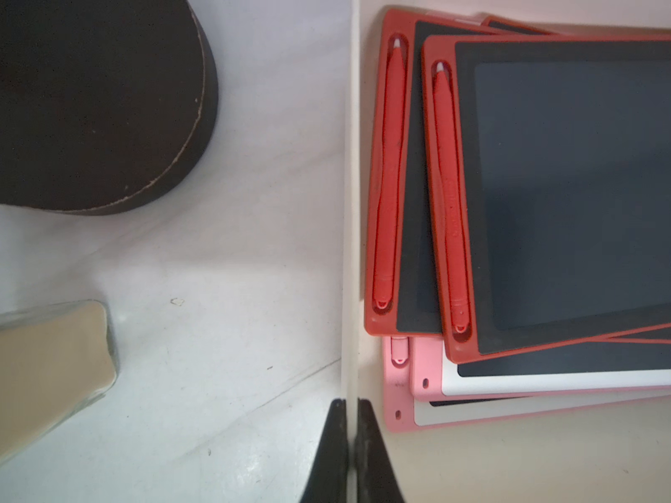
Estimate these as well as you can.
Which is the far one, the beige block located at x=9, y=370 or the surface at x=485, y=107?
the surface at x=485, y=107
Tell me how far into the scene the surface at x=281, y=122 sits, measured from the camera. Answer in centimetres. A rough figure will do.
15 cm
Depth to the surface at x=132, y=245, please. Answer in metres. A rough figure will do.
0.14 m
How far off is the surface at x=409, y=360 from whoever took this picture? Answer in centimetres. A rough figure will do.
14 cm
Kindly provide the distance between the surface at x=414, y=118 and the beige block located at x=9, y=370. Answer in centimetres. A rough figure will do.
17 cm
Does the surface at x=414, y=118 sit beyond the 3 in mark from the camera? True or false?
true
